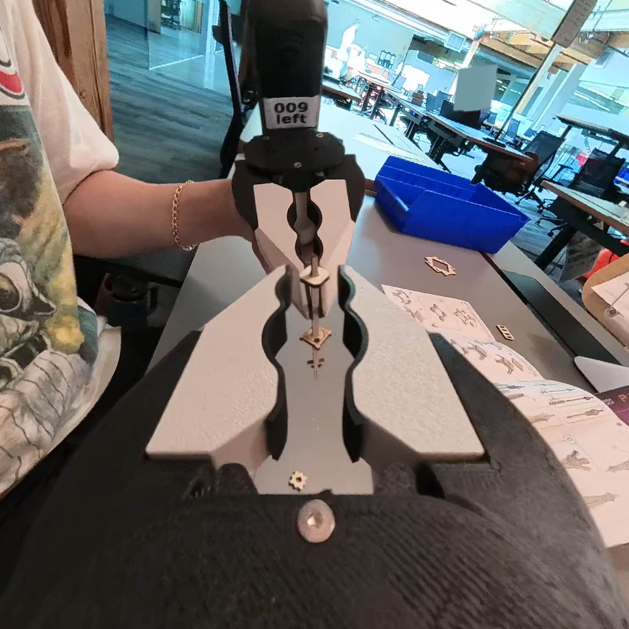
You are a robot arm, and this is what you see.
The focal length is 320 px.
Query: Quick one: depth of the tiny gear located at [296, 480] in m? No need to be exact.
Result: 0.25
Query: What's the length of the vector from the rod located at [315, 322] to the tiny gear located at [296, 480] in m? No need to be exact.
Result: 0.14
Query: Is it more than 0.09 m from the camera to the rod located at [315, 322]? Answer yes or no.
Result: yes
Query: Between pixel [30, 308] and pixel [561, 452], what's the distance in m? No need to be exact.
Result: 0.46
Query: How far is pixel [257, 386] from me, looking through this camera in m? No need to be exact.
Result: 0.08
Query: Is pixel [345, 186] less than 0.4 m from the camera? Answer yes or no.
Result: yes
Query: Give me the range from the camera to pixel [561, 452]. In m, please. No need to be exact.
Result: 0.30
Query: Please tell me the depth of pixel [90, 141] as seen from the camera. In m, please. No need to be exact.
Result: 0.32
